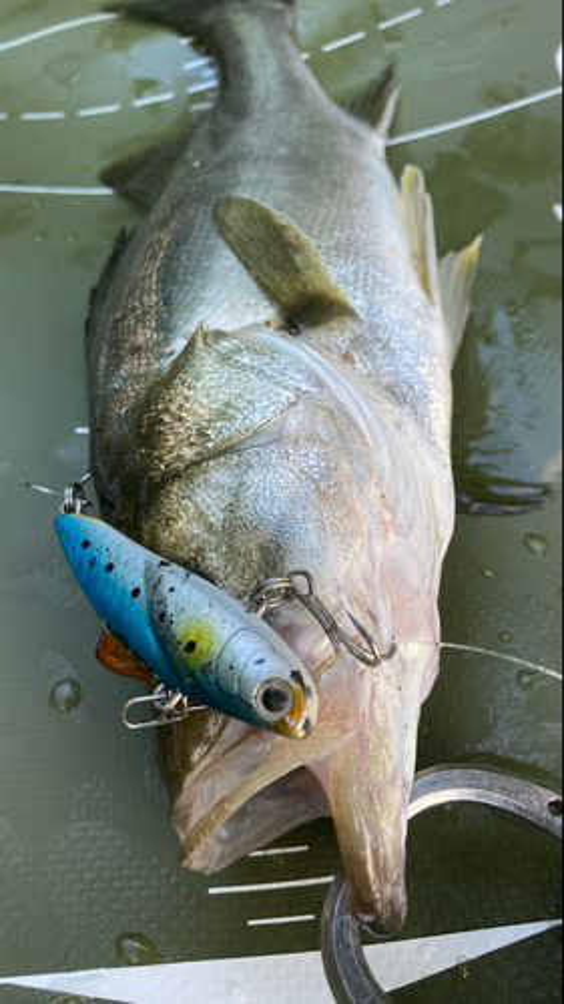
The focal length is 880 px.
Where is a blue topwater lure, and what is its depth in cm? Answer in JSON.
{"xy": [185, 631], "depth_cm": 17.8}
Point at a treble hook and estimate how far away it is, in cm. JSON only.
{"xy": [320, 615], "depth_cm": 19.5}
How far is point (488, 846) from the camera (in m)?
0.264
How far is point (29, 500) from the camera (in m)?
0.291
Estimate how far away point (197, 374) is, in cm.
23.8
